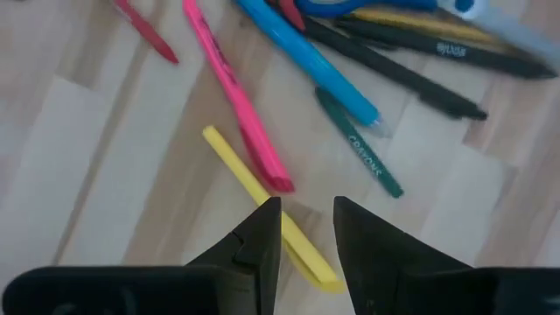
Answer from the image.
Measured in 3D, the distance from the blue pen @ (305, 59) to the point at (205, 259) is 14.3 cm.
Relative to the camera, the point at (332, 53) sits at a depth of 18.3 cm.
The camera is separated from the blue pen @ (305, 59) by 17.4 cm.
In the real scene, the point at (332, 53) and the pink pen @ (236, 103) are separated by 7.0 cm, point to point.
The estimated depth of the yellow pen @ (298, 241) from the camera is 18.7 cm.
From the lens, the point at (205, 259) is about 6.2 cm away.
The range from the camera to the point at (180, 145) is 18.7 cm.
